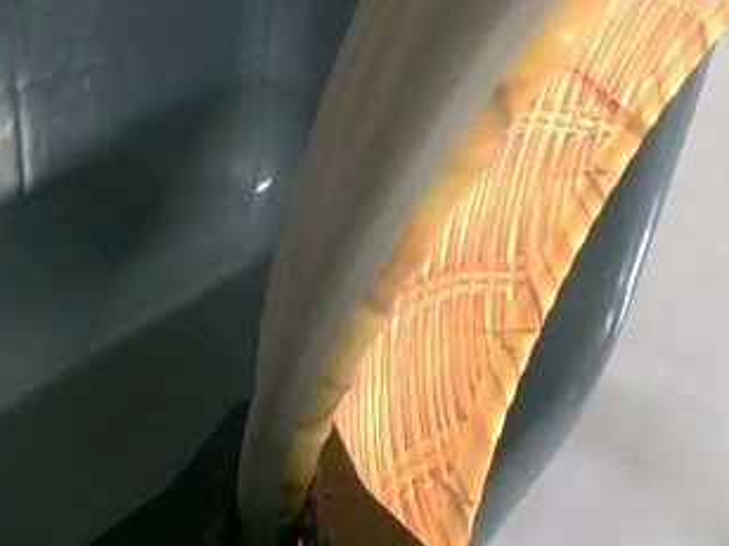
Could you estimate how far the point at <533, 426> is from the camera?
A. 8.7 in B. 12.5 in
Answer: B
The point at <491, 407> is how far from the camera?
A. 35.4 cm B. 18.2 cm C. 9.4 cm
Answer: B
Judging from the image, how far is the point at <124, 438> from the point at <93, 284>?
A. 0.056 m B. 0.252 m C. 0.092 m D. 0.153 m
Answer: A
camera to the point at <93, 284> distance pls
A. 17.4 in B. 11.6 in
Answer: B
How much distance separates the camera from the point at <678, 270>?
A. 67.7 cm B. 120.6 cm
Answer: A
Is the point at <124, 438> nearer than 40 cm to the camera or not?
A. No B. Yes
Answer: B
